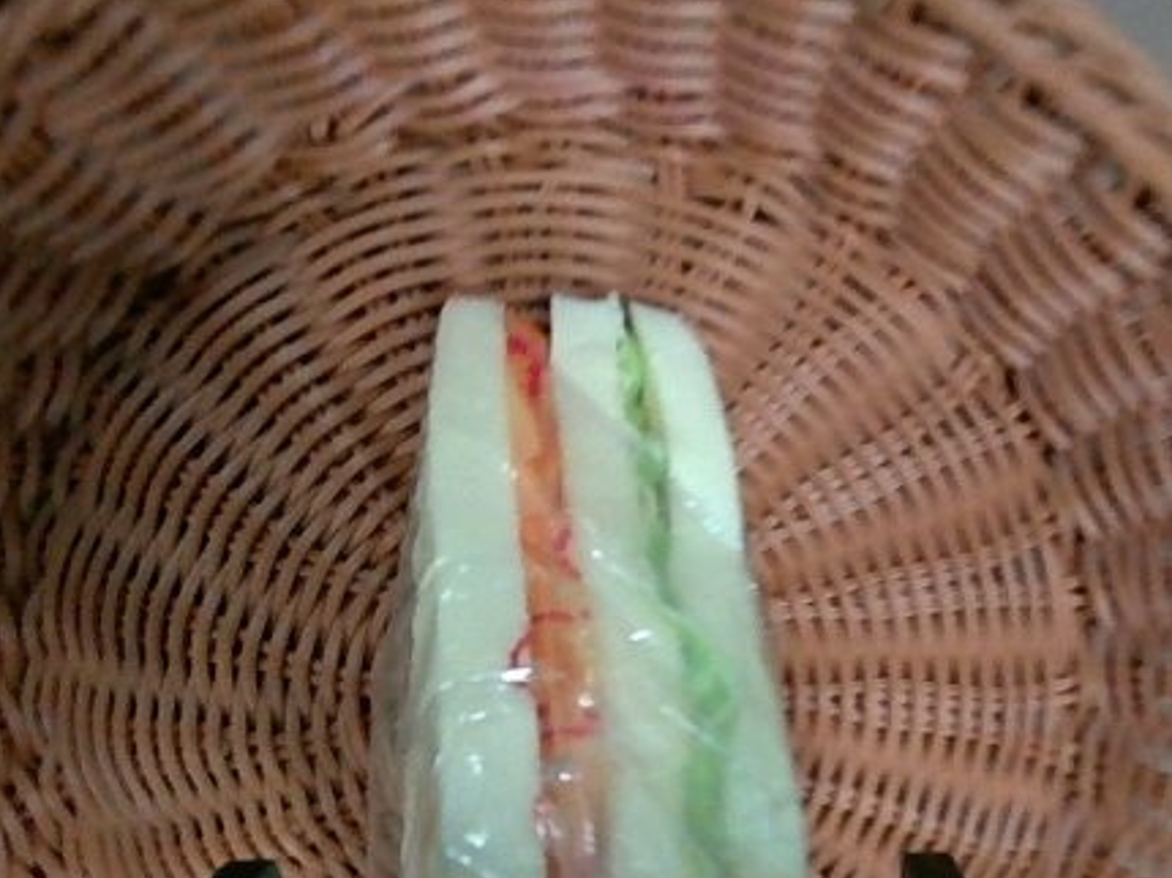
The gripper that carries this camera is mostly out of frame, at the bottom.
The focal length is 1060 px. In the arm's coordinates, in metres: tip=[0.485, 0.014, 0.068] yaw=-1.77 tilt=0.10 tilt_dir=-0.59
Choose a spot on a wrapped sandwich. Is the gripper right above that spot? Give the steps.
Wrapped sandwich: pixel (584, 756)
Where the gripper would land: (654, 859)
Error right in the image ≈ -0.008 m
Error up in the image ≈ 0.024 m
Image right, in the arm's axes = (cos(yaw), sin(yaw)) = (cos(-1.77), sin(-1.77)) = (-0.198, -0.980)
Image up, in the arm's axes = (-sin(yaw), cos(yaw)) = (0.980, -0.198)
Move = error right * image right + error up * image up = -0.008 * (-0.198, -0.980) + 0.024 * (0.980, -0.198) = (0.025, 0.003) m
Target = tip + move = (0.485, 0.014) + (0.025, 0.003) = (0.510, 0.017) m
Length of the move = sqrt(0.025^2 + 0.003^2) = 0.025 m
Lined up (within 0.02 m)? 0.025 >= 0.02, so no
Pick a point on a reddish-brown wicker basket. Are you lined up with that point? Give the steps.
Reddish-brown wicker basket: pixel (1053, 399)
Where the gripper would land: (654, 859)
Error right in the image ≈ 0.079 m
Error up in the image ≈ 0.072 m
Image right, in the arm's axes = (cos(yaw), sin(yaw)) = (cos(-1.77), sin(-1.77)) = (-0.198, -0.980)
Image up, in the arm's axes = (-sin(yaw), cos(yaw)) = (0.980, -0.198)
Move = error right * image right + error up * image up = 0.079 * (-0.198, -0.980) + 0.072 * (0.980, -0.198) = (0.055, -0.092) m
Target = tip + move = (0.485, 0.014) + (0.055, -0.092) = (0.540, -0.078) m
Length of the move = sqrt(0.055^2 + (-0.092)^2) = 0.107 m
Lined up (within 0.02 m)? 0.107 >= 0.02, so no
